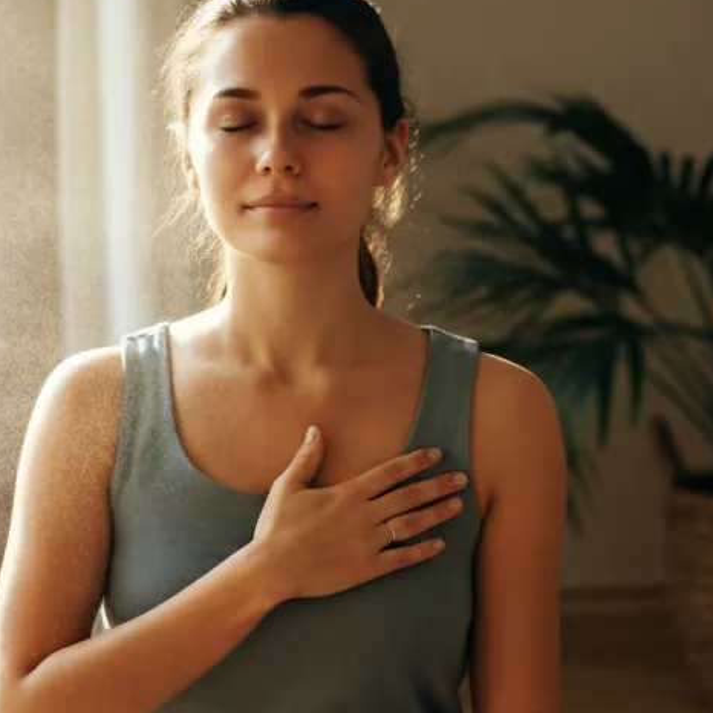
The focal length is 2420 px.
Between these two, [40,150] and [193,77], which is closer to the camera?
[193,77]

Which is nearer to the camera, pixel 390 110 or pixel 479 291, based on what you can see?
pixel 390 110

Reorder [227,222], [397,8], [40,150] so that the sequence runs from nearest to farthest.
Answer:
[227,222] < [40,150] < [397,8]

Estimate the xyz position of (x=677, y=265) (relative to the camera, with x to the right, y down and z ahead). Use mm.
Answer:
(565, -159, 4319)

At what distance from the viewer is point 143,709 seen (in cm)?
172

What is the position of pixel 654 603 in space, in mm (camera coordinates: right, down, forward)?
(534, 444, 4348)

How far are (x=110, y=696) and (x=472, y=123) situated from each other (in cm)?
211

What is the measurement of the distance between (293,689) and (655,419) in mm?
1989

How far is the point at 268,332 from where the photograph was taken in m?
1.89

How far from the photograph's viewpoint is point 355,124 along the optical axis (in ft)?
5.92

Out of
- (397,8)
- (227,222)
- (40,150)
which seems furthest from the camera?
(397,8)

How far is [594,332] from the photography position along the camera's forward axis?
12.8 ft

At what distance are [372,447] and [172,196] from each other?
1.71m

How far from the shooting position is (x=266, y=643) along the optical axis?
5.87 ft

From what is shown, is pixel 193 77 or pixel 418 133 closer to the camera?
pixel 193 77

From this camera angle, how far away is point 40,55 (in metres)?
3.52

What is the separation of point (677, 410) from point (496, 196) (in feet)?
1.66

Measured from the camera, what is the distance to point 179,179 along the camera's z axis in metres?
3.50

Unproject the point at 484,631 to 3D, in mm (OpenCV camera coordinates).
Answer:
(99, 212, 1861)

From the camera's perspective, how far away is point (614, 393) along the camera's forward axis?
14.1 feet

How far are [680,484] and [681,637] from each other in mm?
234

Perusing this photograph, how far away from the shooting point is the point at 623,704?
11.7ft

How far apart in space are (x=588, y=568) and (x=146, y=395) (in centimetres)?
257
